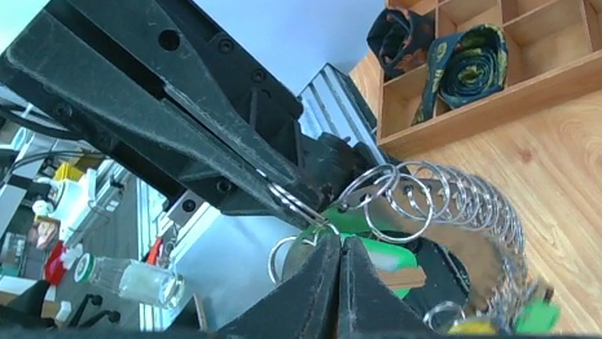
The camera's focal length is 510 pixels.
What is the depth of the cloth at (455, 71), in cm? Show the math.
Physical span ≈ 7.6 cm
Opposite edges: (442, 37), (467, 102)
Span in the image = sqrt((467 - 442)^2 + (102 - 37)^2) = 70 px
Distance = focal length * physical span / span in the image = 510 * 7.6 / 70 = 55.4 cm
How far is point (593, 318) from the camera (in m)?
0.41
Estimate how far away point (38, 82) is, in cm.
18.1
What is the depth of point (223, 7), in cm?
72.5
